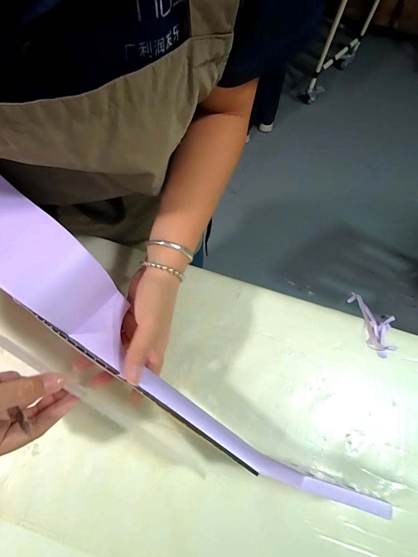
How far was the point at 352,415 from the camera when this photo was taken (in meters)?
0.325

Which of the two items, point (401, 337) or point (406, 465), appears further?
point (401, 337)

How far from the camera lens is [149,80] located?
171mm

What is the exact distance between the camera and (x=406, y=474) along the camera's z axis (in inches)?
11.88

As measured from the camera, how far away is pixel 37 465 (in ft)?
0.953

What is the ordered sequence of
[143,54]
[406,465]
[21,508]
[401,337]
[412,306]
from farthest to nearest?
1. [412,306]
2. [401,337]
3. [406,465]
4. [21,508]
5. [143,54]

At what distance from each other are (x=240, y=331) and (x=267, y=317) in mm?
45

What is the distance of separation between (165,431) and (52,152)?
11.53 inches

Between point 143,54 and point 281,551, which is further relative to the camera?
point 281,551

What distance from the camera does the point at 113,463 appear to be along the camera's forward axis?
295 millimetres

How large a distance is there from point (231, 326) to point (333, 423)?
16.5 cm

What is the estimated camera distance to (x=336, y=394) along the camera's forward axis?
1.096ft

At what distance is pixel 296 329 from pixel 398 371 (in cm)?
13.3

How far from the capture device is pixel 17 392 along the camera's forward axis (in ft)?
0.700

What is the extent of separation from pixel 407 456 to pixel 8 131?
47.7 centimetres

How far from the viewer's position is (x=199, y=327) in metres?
0.359

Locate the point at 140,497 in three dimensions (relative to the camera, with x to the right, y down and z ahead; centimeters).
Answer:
(-7.1, 22.7, 28.2)

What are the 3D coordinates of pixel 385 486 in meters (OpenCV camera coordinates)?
(0.190, 0.225, 0.294)

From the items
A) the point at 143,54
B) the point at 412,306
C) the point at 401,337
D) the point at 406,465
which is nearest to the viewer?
the point at 143,54

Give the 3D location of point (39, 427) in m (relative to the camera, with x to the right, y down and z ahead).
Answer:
(-0.146, 0.128, 0.235)

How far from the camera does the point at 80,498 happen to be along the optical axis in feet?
0.925

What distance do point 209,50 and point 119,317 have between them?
233 millimetres

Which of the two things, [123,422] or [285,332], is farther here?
[285,332]
